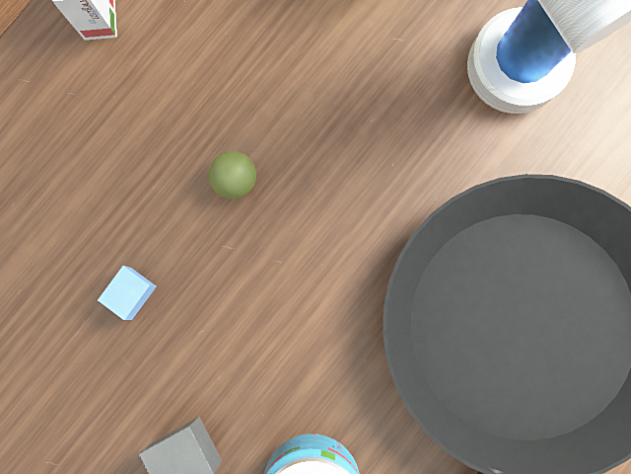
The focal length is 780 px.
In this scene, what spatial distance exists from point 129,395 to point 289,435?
138mm

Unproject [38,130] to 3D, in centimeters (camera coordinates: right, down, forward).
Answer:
(-24.1, -9.2, 67.2)

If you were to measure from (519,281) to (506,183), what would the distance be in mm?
88

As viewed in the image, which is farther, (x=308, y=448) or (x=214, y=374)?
(x=214, y=374)

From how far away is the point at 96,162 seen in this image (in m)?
0.67

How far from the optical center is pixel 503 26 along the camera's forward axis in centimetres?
64.7

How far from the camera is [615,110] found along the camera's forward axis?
0.68 meters

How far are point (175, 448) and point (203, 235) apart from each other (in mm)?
178

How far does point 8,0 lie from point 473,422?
44.80 inches

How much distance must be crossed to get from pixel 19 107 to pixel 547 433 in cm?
52.5

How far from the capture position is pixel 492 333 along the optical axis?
0.65m

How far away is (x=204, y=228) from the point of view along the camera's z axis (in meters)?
0.66

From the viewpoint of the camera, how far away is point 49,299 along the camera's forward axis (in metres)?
0.66

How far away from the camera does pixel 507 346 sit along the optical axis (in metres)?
0.65

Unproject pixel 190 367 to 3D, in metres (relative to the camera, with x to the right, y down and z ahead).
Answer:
(-0.105, 0.110, 0.653)

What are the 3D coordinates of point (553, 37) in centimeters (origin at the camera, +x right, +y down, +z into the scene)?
(16.3, -13.6, 54.1)

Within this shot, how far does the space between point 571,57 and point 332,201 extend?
226mm

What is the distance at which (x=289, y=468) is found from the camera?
551 mm

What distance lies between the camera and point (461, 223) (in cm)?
65.3

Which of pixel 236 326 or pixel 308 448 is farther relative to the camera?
pixel 236 326

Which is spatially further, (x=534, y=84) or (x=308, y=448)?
(x=534, y=84)
